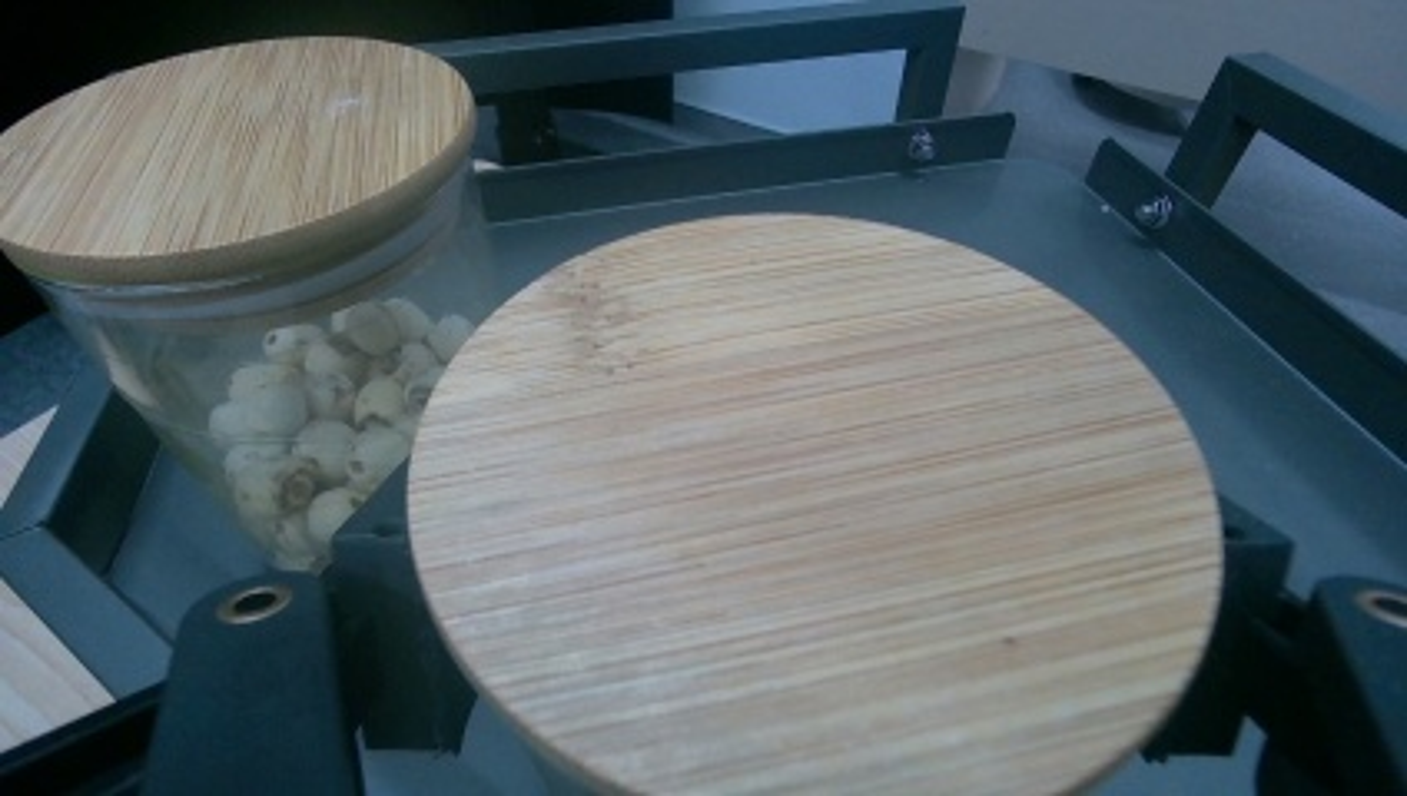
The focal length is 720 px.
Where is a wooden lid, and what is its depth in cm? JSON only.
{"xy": [817, 525], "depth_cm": 4.9}
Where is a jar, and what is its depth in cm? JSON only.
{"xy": [240, 220], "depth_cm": 8.4}
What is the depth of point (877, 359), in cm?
6.0
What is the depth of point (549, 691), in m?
0.042
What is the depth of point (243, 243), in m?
0.082
